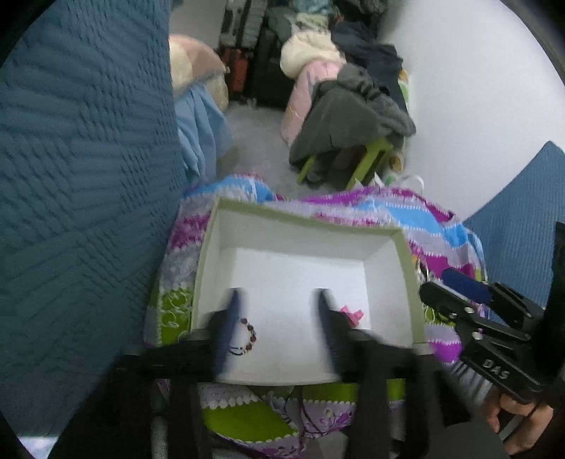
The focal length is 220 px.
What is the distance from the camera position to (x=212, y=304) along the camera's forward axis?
252 mm

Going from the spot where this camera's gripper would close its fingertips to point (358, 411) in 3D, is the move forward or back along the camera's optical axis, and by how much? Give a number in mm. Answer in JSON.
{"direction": "back", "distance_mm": 89}

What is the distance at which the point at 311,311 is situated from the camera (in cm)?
29.2

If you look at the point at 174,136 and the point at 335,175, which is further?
the point at 335,175

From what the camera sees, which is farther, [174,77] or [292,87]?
[292,87]

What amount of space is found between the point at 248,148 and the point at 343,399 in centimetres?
117.4

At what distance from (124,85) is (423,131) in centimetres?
104.4

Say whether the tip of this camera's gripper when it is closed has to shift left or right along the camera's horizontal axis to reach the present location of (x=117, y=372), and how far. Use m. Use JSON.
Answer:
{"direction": "left", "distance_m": 0.056}

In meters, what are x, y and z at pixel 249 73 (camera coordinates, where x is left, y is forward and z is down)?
(0.200, 1.226, -1.161)

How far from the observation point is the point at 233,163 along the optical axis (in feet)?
3.392

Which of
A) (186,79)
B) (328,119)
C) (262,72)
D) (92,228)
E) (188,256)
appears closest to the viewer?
(92,228)

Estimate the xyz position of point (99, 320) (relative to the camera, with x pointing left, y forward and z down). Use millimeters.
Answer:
(140, 119, 66)

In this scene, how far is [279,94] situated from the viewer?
128.9cm

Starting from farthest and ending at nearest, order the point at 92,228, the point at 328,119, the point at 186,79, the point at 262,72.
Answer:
1. the point at 262,72
2. the point at 328,119
3. the point at 186,79
4. the point at 92,228

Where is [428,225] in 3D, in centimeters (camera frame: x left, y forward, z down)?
(-38.0, 45.2, -2.9)

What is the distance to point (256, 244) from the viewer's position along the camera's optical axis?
303 millimetres

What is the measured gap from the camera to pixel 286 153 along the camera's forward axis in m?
1.175

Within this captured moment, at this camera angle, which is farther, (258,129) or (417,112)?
(258,129)

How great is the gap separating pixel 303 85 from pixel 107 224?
1112 mm

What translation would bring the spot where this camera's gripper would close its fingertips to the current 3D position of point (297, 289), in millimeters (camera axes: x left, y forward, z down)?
(-28, 175, 41)

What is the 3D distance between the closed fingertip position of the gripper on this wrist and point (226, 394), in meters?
0.108

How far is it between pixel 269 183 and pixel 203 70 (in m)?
0.721

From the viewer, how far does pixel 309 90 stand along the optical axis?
880mm

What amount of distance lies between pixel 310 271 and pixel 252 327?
0.399 ft

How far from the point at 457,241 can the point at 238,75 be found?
156.8 centimetres

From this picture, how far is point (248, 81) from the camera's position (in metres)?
1.259

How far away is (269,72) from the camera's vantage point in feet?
3.678
